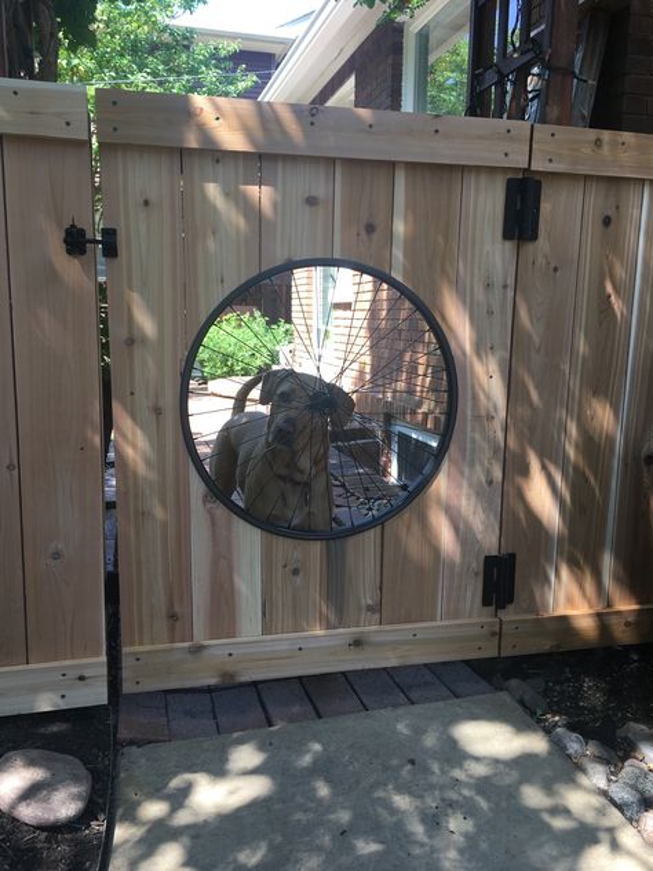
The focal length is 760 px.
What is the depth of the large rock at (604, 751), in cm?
227.1
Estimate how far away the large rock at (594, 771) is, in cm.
218.2
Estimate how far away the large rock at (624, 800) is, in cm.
205.5
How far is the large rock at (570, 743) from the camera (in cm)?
231.2
